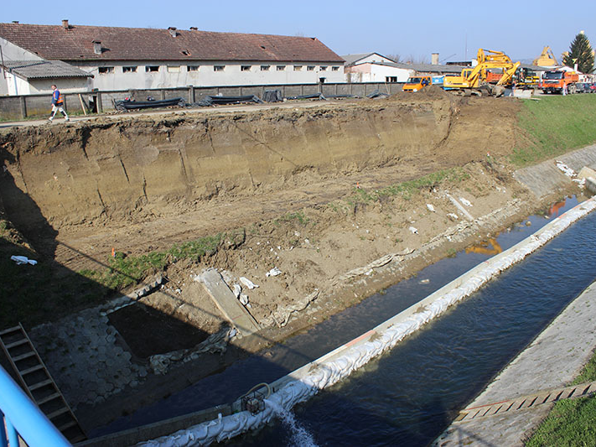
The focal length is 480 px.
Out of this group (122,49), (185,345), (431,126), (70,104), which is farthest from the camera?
(122,49)

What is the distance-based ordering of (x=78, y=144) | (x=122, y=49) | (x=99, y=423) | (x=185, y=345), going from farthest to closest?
(x=122, y=49), (x=78, y=144), (x=185, y=345), (x=99, y=423)

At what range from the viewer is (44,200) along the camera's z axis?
14.4 m

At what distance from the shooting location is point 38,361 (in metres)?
9.76

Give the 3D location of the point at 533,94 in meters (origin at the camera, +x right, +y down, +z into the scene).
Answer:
(23.13, -12.69, 48.04)

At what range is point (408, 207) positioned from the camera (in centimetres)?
2064

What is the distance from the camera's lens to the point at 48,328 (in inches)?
420

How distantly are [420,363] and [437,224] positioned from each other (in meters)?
9.65

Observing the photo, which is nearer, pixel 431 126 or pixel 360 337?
pixel 360 337

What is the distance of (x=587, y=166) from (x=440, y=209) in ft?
59.7

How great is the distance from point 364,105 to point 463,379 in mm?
20183

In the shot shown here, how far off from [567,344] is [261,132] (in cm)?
1423

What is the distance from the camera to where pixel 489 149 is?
29.5 m

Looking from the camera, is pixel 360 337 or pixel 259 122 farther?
pixel 259 122

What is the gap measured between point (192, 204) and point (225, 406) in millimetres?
9482

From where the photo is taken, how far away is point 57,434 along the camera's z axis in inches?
72.2

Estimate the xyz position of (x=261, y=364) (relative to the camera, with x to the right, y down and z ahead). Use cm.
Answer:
(-89, 346, 1186)

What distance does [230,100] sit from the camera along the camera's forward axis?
1201 inches

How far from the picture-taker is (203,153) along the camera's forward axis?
18600 mm

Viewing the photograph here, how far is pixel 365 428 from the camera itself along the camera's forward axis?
10.00m

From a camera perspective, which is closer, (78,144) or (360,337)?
(360,337)

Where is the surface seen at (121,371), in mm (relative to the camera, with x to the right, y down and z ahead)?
(-3928, 3309, 10669)

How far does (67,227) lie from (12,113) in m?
11.3
